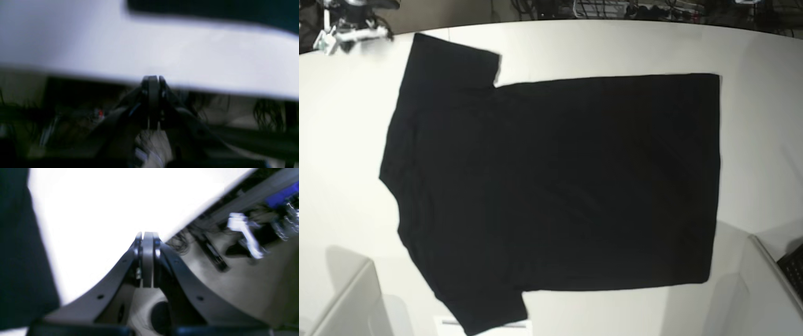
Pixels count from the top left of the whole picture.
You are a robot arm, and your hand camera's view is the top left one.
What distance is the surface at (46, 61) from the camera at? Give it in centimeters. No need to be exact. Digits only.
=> 17
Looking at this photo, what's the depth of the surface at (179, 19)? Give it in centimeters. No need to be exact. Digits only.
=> 19
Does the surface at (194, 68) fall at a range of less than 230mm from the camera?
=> yep
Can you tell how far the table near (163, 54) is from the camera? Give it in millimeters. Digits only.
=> 175
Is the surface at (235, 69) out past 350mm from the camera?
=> nope
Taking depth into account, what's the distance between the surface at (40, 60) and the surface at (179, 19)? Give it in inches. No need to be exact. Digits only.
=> 8
